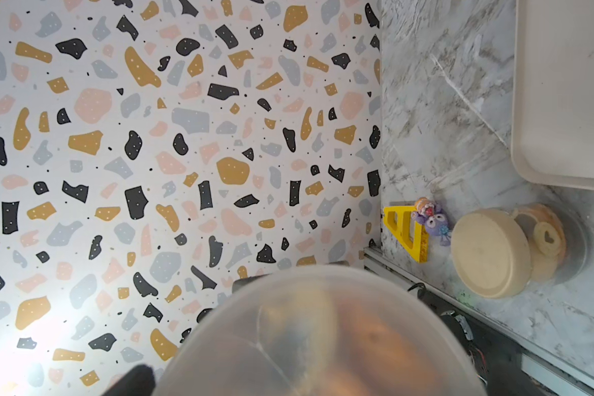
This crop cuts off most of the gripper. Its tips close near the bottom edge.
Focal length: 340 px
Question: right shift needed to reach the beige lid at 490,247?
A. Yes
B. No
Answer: A. Yes

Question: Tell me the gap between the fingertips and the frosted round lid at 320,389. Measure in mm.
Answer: 13 mm

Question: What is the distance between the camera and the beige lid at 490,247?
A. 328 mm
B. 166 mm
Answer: A. 328 mm

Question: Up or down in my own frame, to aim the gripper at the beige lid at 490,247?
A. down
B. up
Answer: A. down

